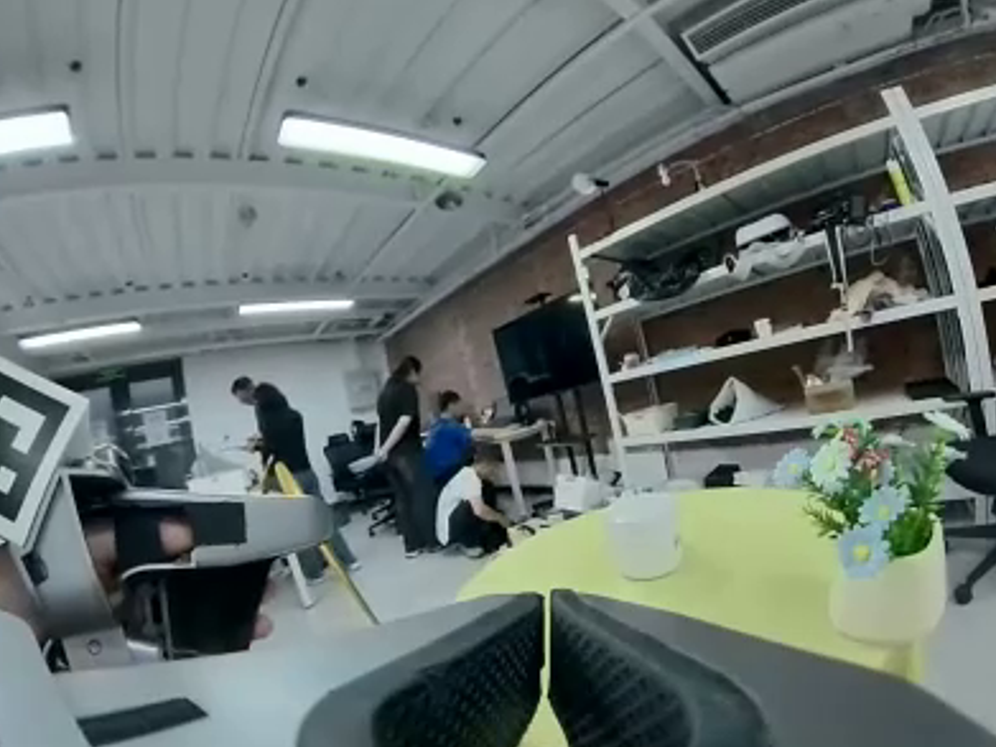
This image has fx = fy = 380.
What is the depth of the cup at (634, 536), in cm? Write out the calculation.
Actual span ≈ 10.3 cm
Edge pixels: (608, 538), (682, 533)
Apparent span = √((682 − 608)² + (538 − 533)²) = 74 px
Depth = focal length × actual span ÷ apparent span = 380 × 10.3 ÷ 74 = 52.9 cm
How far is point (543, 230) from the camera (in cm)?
369.8
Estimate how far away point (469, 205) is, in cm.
340.9
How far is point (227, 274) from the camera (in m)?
3.45
